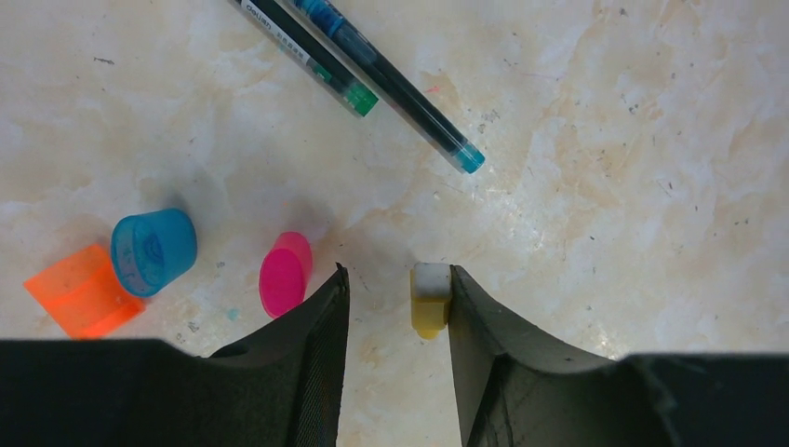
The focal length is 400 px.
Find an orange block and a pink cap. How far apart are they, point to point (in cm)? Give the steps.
Orange block: at (77, 291), depth ~ 14.1 cm
Pink cap: at (286, 269), depth ~ 13.5 cm
Offset in the image plane ~ 7.7 cm
Depth offset = 14.1 - 13.5 = 0.6 cm
Distance = sqrt(offset in the image plane**2 + depth offset**2) = sqrt(7.7**2 + 0.6**2) = 7.7 cm
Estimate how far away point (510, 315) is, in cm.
9.8
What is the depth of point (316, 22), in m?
0.148
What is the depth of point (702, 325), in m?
0.201
